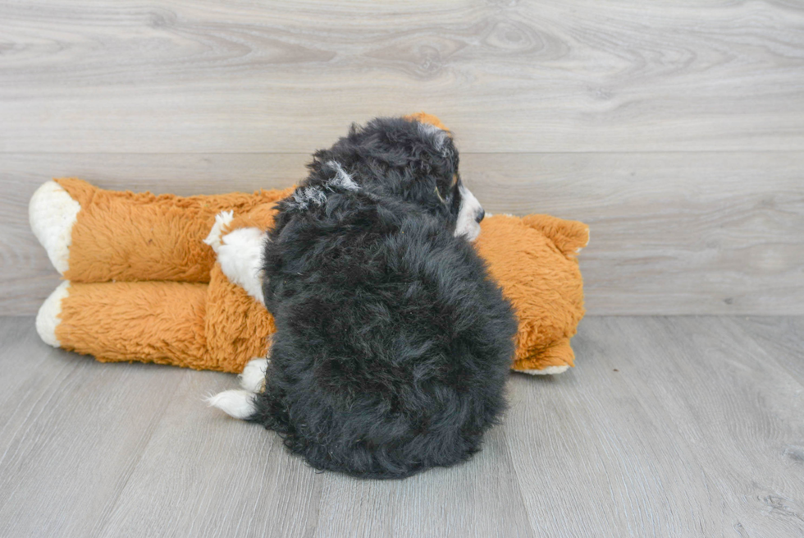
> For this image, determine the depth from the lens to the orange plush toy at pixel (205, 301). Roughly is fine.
roughly 58 cm
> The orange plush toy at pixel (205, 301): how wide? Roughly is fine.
roughly 14 cm
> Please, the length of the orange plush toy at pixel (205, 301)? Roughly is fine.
roughly 43 cm
